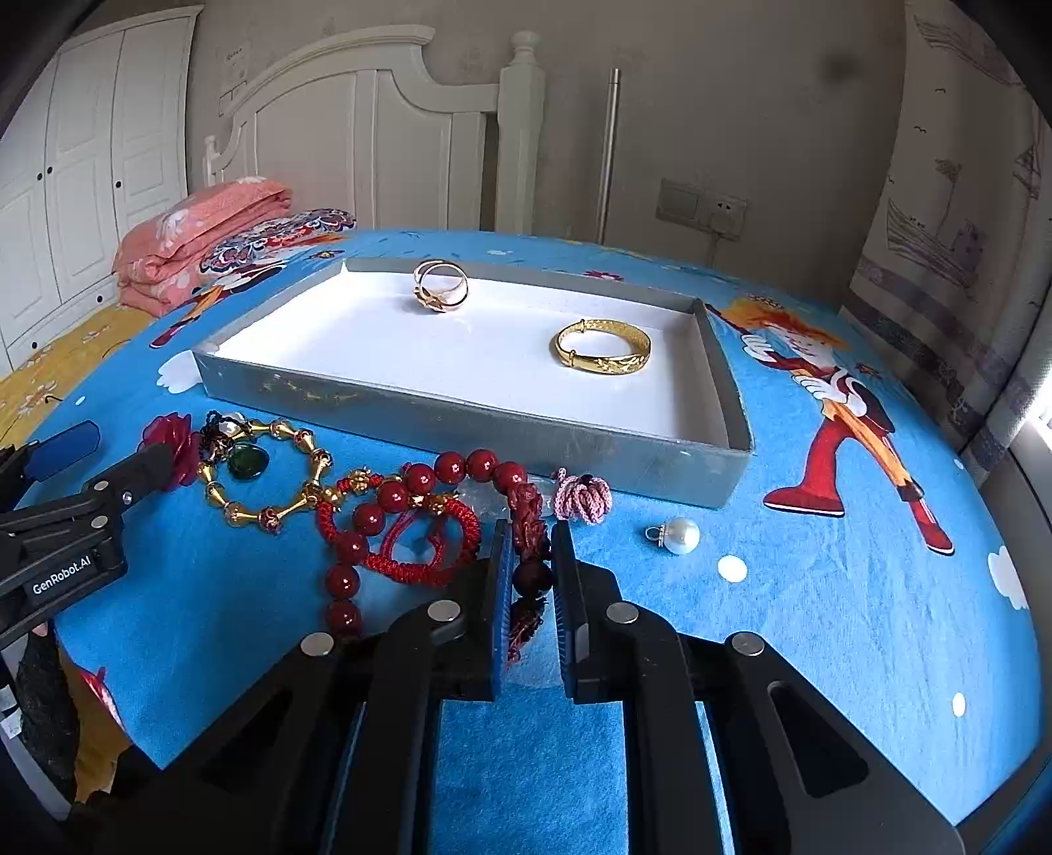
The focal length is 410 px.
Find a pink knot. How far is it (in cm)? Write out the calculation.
Position in the image: (582, 497)
Opposite edges: (555, 492), (612, 502)
Size in the image = √((612 − 555)² + (502 − 492)²) = 58 px
Actual size ≈ 2.0 cm
Distance = focal length × actual size ÷ size in the image = 410 × 2.0 ÷ 58 = 14.1 cm
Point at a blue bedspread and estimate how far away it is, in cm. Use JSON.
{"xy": [845, 571], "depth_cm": 12.9}
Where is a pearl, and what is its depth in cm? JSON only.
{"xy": [681, 535], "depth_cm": 13.4}
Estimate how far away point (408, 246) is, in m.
0.433
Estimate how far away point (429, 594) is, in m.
0.122
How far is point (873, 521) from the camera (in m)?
0.150
